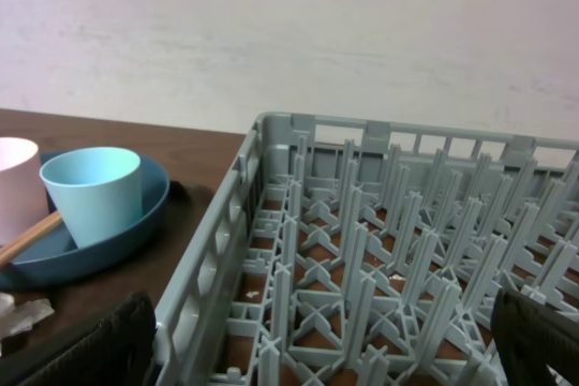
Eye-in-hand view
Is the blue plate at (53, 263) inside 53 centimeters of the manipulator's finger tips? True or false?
true

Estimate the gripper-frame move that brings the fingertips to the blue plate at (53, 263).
20.0 centimeters to the left, 8.7 centimeters down, 14.2 centimeters forward

